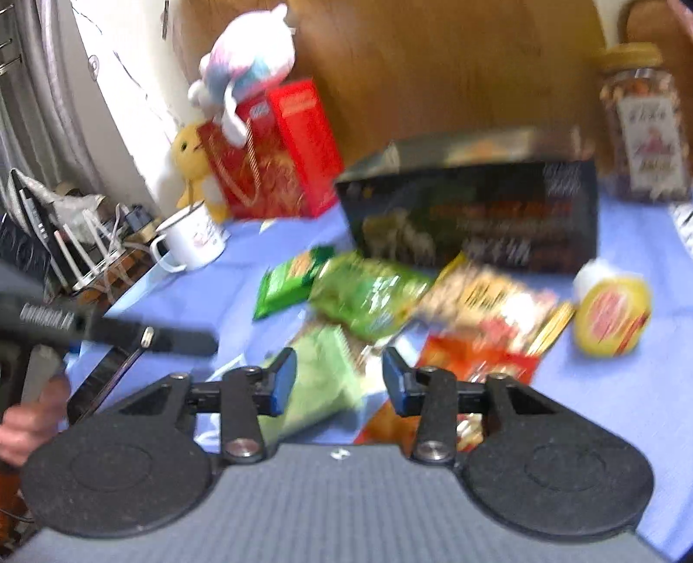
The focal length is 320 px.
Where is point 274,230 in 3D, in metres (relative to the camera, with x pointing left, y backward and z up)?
(0.089, -0.451, 0.068)

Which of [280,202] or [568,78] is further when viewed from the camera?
[280,202]

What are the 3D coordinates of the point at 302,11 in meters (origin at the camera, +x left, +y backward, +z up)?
(0.052, -0.363, 0.404)

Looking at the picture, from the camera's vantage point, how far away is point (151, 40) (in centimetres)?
53.8

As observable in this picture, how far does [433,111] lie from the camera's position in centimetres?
38.5

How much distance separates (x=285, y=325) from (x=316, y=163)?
27.4 centimetres

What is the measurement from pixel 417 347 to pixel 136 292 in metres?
0.513

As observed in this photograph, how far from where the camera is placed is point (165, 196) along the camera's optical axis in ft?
2.403

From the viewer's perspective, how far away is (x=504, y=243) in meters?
0.200

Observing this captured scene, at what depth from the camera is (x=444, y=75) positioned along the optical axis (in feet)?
1.118

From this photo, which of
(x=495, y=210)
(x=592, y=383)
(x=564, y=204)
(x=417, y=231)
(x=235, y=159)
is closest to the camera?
(x=592, y=383)

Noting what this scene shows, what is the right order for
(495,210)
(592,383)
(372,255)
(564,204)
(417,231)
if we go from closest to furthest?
(592,383) < (564,204) < (495,210) < (417,231) < (372,255)

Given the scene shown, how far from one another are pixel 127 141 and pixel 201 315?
1.993ft

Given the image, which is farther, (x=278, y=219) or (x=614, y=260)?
(x=278, y=219)

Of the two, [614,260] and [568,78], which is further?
[568,78]

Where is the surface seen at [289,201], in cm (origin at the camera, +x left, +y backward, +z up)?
(6.8, -45.9, 11.2)

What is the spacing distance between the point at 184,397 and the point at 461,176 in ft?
0.638

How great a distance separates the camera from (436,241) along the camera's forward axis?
23.1cm

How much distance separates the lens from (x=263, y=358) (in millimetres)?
233

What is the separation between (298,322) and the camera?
0.833 ft

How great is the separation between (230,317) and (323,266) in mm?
108

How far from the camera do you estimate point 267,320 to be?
27.2 centimetres

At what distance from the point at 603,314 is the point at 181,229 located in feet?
1.571
